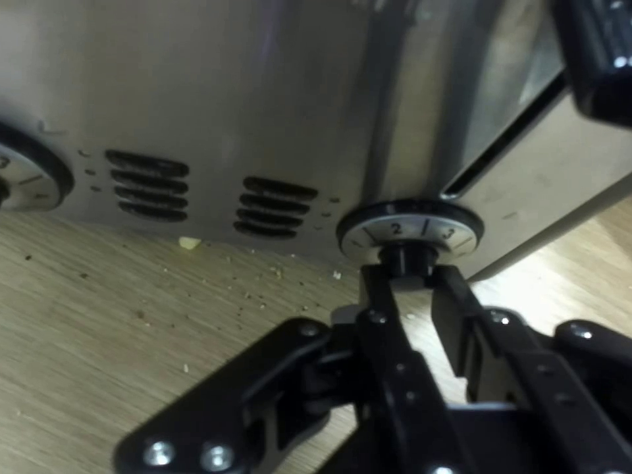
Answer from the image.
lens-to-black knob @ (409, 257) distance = 15 centimetres.
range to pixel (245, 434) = 9 centimetres.
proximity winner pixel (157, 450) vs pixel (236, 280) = Pixel (157, 450).
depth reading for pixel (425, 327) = 22 centimetres.
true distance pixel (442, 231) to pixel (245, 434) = 8 centimetres.
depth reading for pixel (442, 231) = 14 centimetres.
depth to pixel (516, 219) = 15 centimetres.
